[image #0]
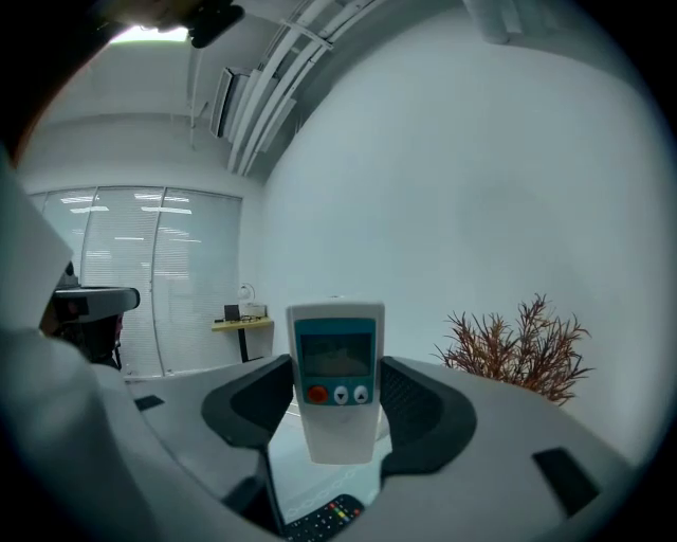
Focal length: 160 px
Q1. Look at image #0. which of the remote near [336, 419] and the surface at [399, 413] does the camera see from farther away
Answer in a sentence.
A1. Between the remote near [336, 419] and the surface at [399, 413], the object deeper in the scene is the remote near [336, 419].

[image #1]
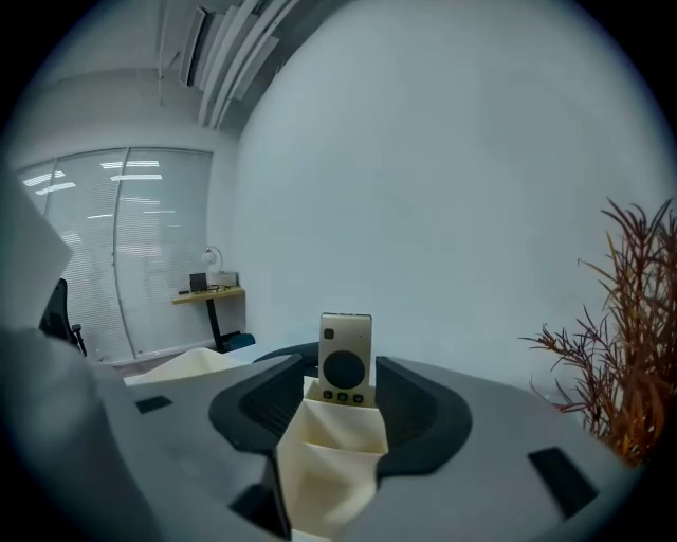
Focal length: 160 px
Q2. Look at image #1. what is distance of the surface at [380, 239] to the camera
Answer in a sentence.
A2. Measured from the camera, the surface at [380, 239] is 34.5 centimeters away.

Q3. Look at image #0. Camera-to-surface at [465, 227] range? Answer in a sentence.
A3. Seen from the camera, the surface at [465, 227] lies at a depth of 36.3 centimeters.

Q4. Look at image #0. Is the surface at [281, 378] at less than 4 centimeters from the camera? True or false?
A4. False

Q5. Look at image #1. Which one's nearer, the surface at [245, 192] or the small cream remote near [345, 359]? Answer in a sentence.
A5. Between the surface at [245, 192] and the small cream remote near [345, 359], the one closer to the camera is the small cream remote near [345, 359].

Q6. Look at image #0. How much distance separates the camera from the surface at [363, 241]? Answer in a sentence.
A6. In camera coordinates, the surface at [363, 241] has a depth of 65.9 centimeters.

